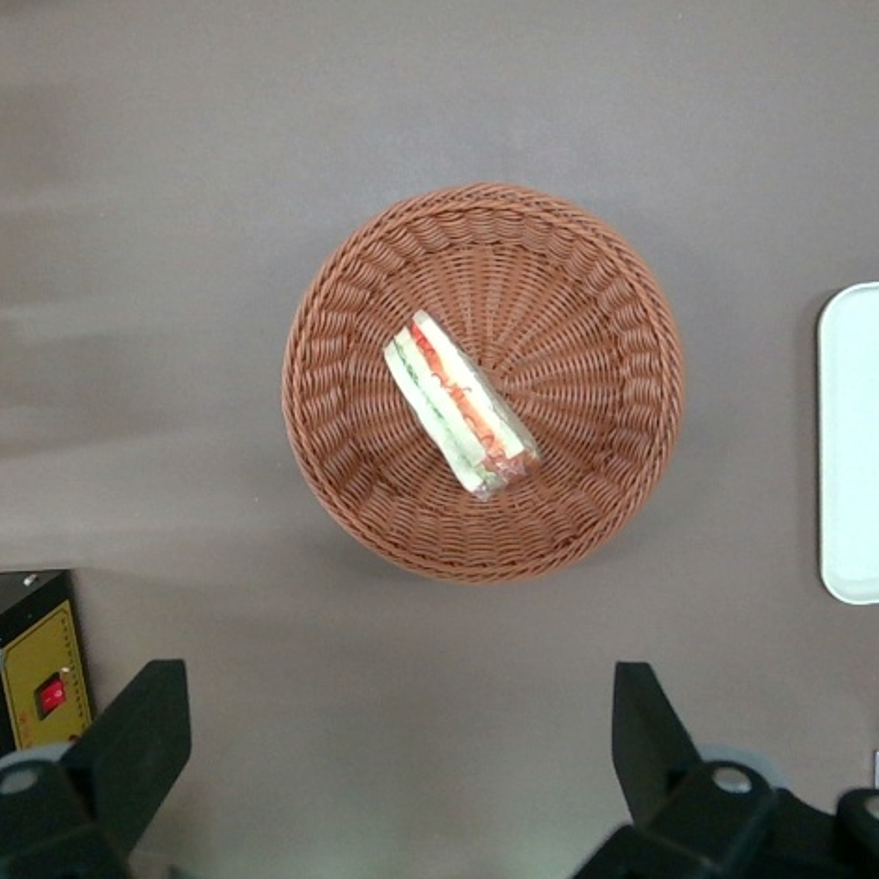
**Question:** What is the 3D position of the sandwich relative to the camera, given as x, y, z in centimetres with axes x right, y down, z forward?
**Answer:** (0.1, -2.1, 48.9)

